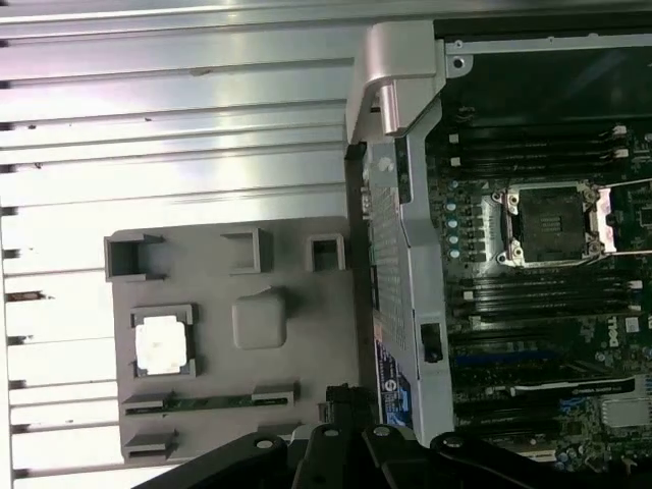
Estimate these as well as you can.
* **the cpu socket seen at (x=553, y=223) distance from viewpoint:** 0.357 meters
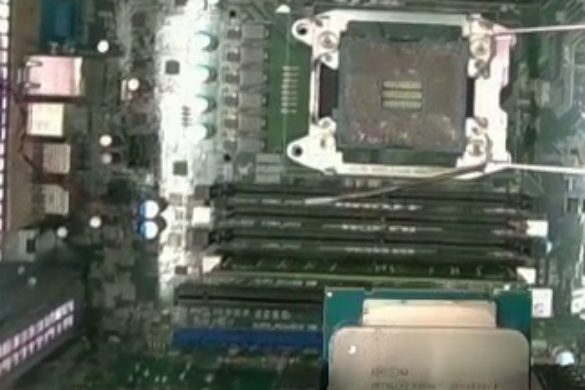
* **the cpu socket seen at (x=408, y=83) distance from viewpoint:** 0.329 meters
